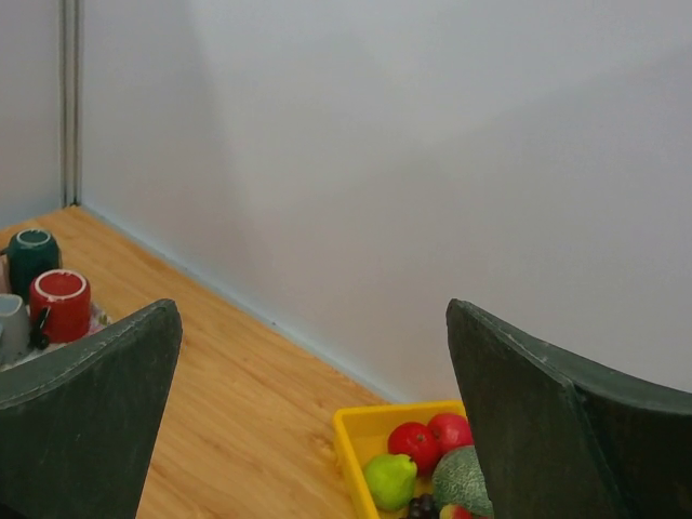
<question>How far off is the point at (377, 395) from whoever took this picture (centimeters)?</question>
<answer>83.9</answer>
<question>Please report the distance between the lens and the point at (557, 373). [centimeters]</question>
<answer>8.9</answer>
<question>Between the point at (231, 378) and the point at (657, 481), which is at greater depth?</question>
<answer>point at (231, 378)</answer>
